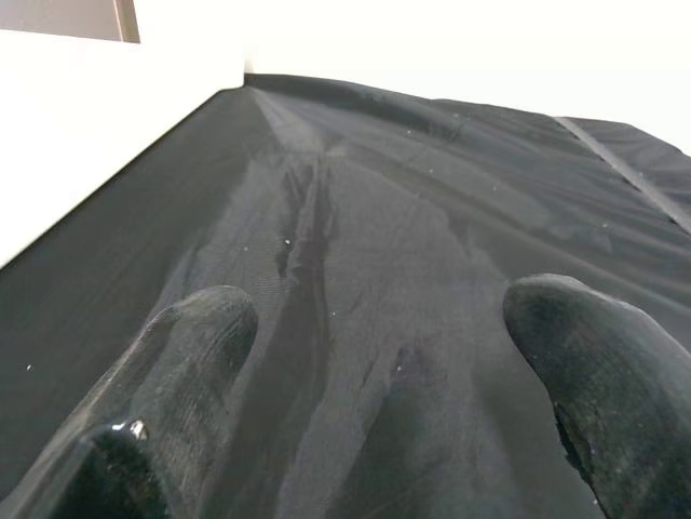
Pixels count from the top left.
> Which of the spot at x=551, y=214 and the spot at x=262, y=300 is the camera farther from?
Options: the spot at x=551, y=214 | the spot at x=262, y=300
the spot at x=551, y=214
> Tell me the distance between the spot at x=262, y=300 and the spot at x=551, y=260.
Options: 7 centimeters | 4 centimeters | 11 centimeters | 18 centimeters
18 centimeters
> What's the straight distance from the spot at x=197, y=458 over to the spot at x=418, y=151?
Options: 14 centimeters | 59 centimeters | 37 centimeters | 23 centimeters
37 centimeters
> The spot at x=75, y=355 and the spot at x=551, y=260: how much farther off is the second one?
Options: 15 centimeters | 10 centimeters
10 centimeters
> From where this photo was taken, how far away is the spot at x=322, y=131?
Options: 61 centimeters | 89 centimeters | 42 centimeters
42 centimeters
